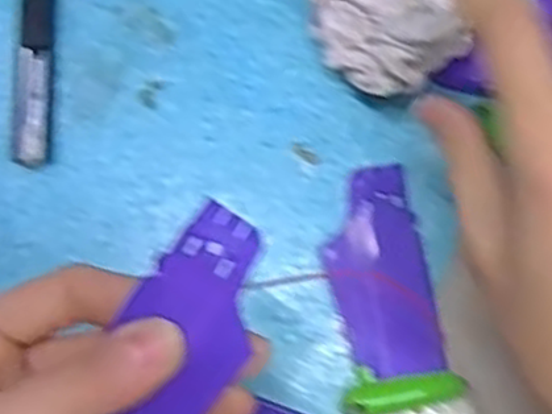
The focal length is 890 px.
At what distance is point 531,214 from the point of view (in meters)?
0.233

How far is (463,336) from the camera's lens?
32.9 centimetres

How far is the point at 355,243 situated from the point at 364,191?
0.020m

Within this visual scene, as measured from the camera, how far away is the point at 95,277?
271 mm

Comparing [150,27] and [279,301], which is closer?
[279,301]

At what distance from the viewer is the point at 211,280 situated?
25.1 cm

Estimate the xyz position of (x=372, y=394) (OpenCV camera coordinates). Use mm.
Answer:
(34, 67, 315)

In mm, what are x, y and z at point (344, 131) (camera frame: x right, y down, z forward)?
(27, -30, 349)

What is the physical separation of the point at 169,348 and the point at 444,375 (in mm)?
116

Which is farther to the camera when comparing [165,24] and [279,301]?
[165,24]

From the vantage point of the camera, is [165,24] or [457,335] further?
[165,24]

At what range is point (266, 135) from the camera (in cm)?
35.2

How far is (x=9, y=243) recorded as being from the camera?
0.346m

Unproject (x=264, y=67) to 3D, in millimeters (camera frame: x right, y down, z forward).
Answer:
(-4, -56, 359)

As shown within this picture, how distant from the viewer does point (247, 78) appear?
14.13 inches

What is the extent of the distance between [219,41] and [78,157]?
7.3 centimetres

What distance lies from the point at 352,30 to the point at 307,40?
27 mm

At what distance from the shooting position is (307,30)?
35.9cm

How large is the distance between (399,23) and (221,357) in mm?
144

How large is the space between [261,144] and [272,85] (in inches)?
1.00

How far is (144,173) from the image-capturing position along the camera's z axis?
351 mm
